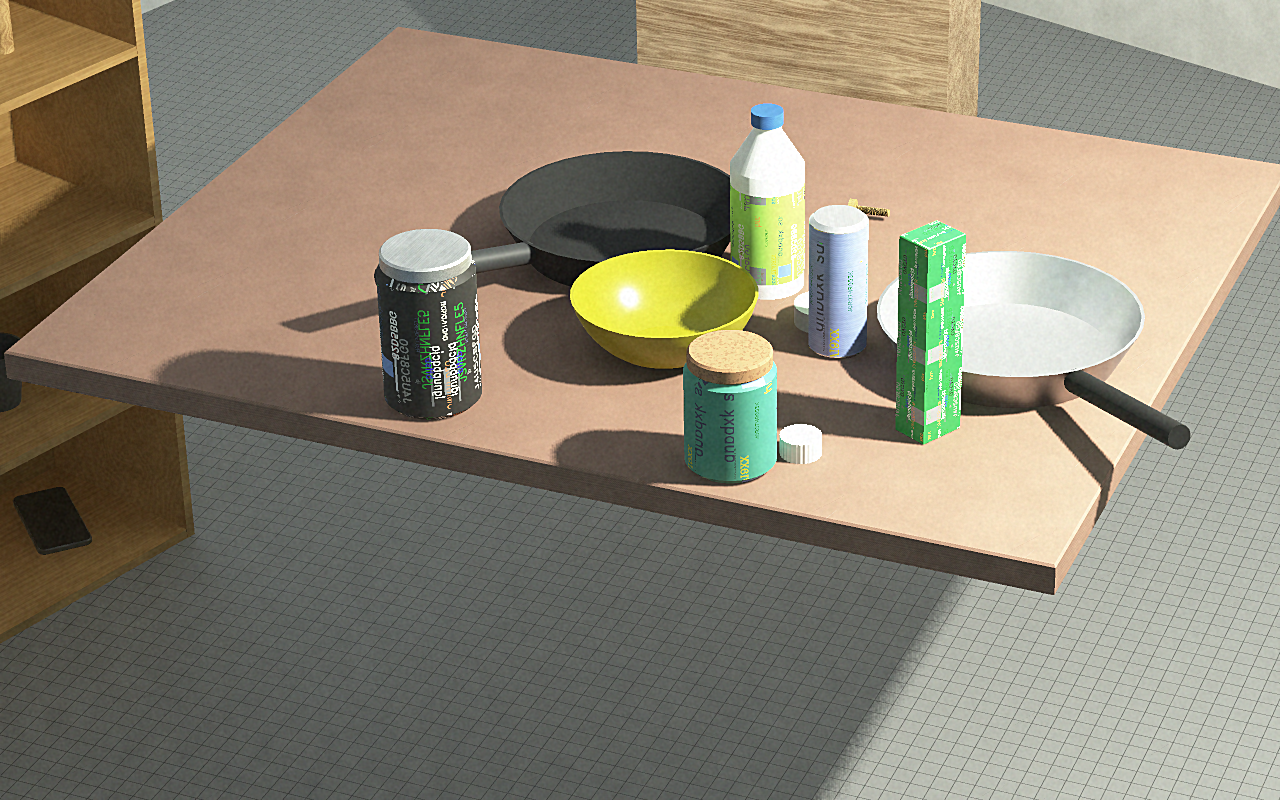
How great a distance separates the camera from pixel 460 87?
3555 mm

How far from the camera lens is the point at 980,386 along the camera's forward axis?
9.566 feet

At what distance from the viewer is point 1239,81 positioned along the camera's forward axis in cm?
537.4

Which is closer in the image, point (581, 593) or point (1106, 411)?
point (1106, 411)

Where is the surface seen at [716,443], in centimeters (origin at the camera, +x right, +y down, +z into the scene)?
(6.5, 3.7, 281.1)

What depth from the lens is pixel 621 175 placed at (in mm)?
3302

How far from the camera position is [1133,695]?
3.887 m

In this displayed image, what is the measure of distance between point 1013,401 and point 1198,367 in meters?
1.691

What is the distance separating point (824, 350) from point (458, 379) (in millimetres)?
340

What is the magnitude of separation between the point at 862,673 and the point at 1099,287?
0.989 m

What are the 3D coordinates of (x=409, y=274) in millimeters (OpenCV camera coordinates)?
(-198, -108, 2868)

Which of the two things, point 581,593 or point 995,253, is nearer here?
point 995,253

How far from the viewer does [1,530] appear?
13.886ft

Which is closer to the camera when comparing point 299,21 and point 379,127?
point 379,127

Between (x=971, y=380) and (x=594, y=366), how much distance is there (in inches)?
13.69

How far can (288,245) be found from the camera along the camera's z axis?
127.58 inches

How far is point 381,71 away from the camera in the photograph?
359.5 cm

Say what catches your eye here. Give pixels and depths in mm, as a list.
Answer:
- jar (730, 406): 2791 mm
- can (838, 281): 2976 mm
